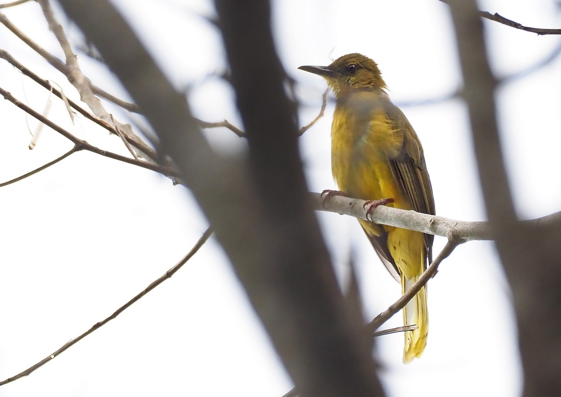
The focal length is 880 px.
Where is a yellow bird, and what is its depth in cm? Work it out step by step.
Position in the image: (381, 175)
Endpoints: (350, 53), (421, 352)
Span in pixels = sqrt((421 - 350)^2 + (352 - 53)^2) = 307 px
Actual span: about 21.0 cm
Distance = focal length * actual span / span in pixels = 880 * 21.0 / 307 = 60.2 cm
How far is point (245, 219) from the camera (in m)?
0.281
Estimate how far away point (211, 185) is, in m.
0.281
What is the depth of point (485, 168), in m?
0.301
